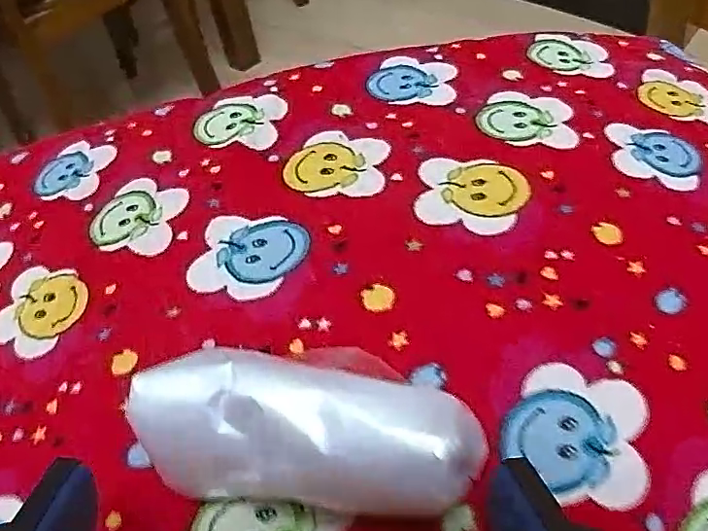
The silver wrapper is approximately three centimetres in width.
